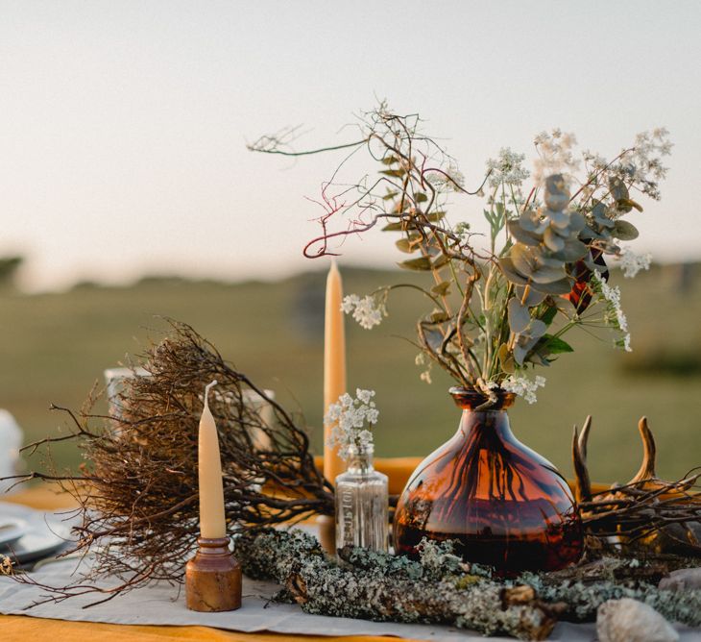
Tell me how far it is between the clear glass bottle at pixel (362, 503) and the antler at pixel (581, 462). 0.7 feet
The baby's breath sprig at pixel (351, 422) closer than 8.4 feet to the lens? yes
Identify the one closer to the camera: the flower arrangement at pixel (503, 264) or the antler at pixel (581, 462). the flower arrangement
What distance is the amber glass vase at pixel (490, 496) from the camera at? 3.8 feet
